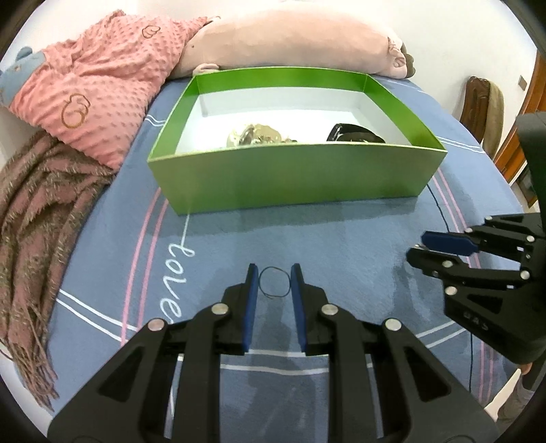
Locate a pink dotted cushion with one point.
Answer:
(102,89)

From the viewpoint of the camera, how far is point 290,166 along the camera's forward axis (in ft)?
0.52

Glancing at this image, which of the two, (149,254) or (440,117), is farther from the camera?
(440,117)

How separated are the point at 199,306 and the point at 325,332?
11.4 centimetres

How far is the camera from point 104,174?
211mm

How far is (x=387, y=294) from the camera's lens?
150 mm

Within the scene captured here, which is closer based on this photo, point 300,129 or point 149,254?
point 149,254

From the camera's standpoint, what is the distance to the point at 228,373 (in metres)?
0.12

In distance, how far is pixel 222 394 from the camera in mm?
108

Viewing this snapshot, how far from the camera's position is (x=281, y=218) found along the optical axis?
0.633 feet

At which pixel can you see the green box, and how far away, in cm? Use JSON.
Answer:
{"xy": [297, 177], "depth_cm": 17.0}

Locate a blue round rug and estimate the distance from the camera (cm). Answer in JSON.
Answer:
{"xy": [341, 239], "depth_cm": 18.1}

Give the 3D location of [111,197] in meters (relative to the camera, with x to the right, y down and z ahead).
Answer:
(-0.204, -0.025, 0.207)

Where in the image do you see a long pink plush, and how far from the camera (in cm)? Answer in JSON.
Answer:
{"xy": [290, 41], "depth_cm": 35.7}

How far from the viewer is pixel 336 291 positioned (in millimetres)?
154

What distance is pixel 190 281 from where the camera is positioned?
6.23 inches

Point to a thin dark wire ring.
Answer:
(274, 282)

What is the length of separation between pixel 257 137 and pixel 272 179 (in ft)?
0.32

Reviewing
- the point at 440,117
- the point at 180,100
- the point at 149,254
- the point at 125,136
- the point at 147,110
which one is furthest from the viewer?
the point at 440,117

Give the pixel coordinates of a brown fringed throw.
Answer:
(34, 218)

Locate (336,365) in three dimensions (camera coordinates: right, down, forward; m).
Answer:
(0.019, 0.045, 0.049)

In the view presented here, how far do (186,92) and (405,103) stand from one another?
1.548 feet

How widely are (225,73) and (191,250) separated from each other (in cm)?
25.2
